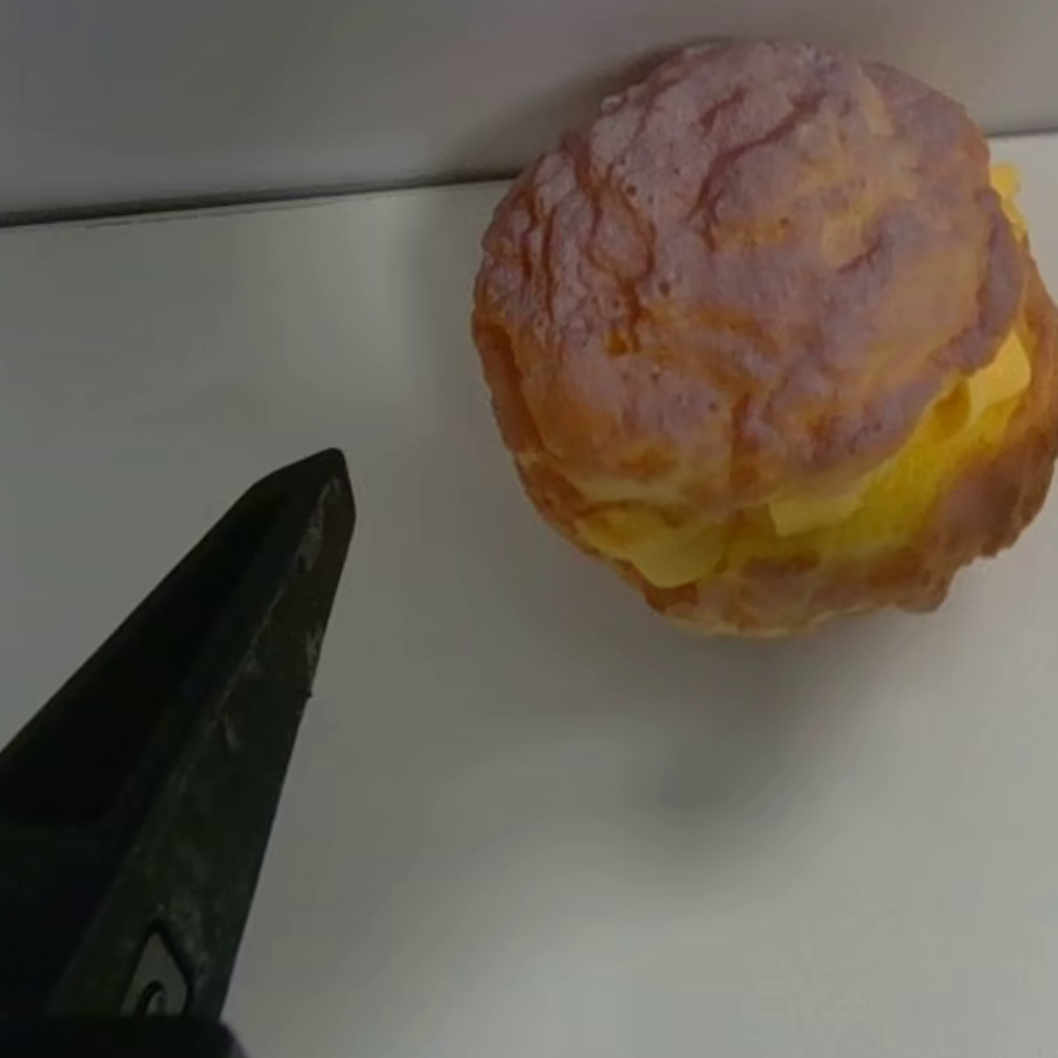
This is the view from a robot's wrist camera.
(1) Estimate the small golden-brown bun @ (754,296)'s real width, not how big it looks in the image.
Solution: 6.7 cm
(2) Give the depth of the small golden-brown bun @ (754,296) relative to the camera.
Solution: 12.3 cm
